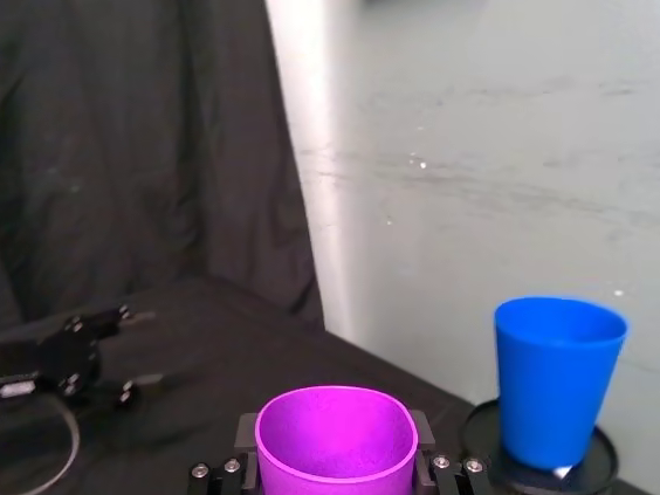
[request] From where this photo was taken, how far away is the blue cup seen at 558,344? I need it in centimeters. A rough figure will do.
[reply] 22 centimeters
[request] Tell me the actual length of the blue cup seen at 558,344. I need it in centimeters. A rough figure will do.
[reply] 9 centimeters
